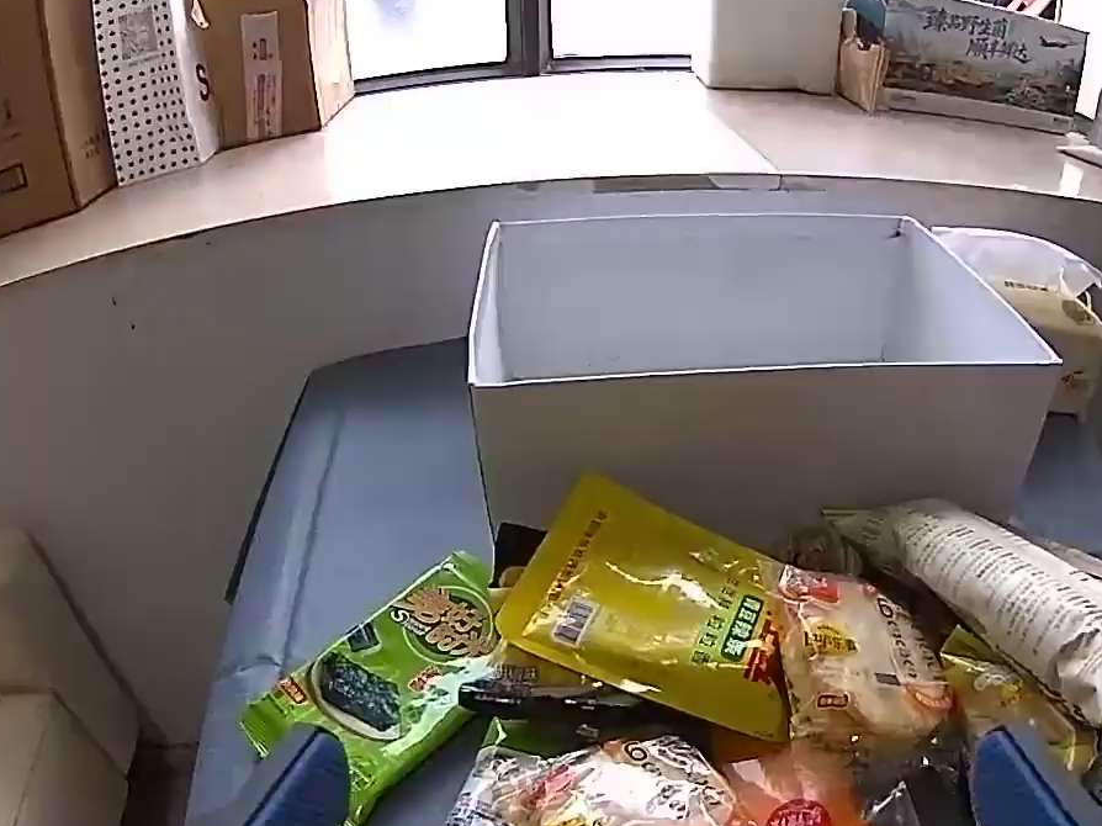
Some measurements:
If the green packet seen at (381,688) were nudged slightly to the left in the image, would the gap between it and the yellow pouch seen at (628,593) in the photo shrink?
no
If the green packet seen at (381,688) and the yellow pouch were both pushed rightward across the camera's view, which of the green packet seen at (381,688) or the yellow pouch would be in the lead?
the yellow pouch
